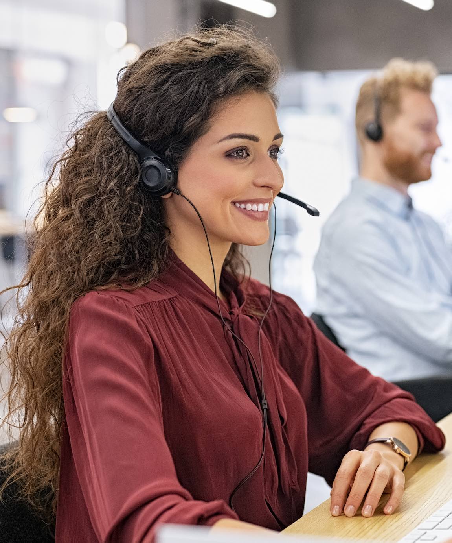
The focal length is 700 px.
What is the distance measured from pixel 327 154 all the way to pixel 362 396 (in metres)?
2.63

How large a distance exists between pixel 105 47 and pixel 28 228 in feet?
7.35

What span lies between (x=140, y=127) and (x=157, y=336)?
36 cm

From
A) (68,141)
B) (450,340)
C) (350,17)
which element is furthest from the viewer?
(350,17)

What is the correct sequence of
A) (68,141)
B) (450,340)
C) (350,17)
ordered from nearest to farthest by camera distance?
1. (68,141)
2. (450,340)
3. (350,17)

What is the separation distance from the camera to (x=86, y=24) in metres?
3.35

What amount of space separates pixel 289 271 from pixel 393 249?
141 cm

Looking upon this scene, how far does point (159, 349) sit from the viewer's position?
1.00 metres

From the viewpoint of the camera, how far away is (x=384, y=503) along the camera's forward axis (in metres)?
1.03

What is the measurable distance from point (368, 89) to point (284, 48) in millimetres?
739

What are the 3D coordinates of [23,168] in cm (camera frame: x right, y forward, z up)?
(-96, 333, 49)

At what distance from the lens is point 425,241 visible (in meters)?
2.66

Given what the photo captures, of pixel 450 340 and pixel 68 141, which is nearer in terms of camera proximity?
pixel 68 141

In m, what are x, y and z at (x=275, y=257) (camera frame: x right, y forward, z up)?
(0.26, 3.66, 0.07)

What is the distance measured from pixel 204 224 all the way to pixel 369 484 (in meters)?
0.48

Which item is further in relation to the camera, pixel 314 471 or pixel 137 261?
pixel 314 471

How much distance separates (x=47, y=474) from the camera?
1.10m

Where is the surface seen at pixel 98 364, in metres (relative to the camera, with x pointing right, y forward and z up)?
(-0.16, 0.90, -0.12)

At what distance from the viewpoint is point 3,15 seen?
10.7ft

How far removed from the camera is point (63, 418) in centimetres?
108

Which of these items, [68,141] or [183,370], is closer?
[183,370]

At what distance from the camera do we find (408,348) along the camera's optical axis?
2318 mm

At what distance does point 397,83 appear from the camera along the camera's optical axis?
271 centimetres
